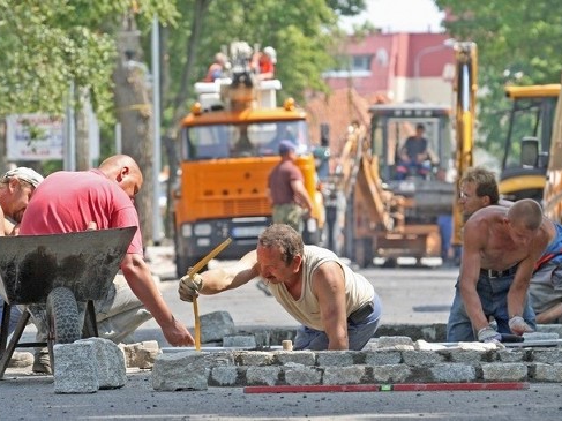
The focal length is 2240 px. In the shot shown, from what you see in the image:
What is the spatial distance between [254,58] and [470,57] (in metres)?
3.43

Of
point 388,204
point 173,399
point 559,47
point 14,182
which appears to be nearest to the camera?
point 173,399

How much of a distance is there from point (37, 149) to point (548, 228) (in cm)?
2233

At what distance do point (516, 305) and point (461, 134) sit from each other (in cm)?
2081

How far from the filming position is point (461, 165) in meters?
34.8

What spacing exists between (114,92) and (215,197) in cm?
902

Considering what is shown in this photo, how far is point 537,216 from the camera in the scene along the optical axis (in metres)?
14.4

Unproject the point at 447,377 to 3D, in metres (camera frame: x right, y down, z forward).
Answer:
(0.92, 0.93, 12.39)

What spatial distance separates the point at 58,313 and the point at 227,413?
230 cm

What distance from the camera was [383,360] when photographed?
41.2ft

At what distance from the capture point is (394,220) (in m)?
40.5

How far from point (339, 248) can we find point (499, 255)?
92.3ft

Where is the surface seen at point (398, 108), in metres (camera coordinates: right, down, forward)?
(2.29, -1.98, 43.64)

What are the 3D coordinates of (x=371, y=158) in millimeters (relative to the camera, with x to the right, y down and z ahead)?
(1669, -963, 41545)

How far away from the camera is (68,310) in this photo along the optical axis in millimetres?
12952

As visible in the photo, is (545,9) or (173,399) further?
(545,9)

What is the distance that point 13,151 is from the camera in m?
36.3

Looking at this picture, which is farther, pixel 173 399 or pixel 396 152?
pixel 396 152

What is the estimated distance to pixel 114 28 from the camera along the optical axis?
4029 cm

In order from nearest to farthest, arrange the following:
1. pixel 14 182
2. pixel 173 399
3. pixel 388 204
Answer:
1. pixel 173 399
2. pixel 14 182
3. pixel 388 204

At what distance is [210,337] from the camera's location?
15497mm

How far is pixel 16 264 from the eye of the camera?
513 inches

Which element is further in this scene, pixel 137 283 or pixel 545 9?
pixel 545 9
